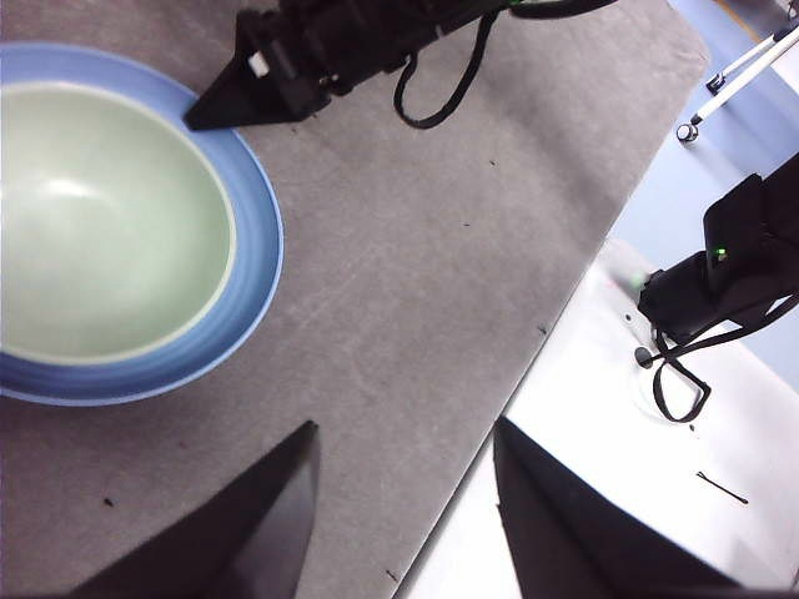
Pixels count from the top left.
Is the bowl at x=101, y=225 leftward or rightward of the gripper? Left, no doubt.
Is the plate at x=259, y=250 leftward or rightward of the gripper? Left, no doubt.
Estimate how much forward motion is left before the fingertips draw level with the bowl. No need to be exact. About 8 inches along the axis.
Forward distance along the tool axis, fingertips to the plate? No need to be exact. 8 inches or so.
